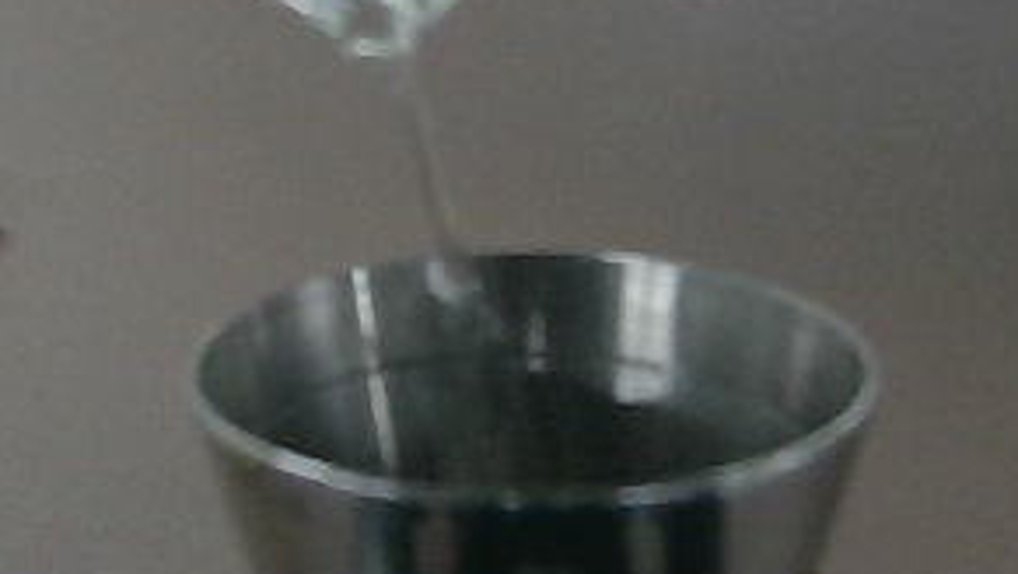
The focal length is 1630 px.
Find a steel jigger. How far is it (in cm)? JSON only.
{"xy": [529, 547], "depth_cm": 10.1}
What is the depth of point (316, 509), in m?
0.108
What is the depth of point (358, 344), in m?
0.136
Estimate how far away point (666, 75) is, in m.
0.466
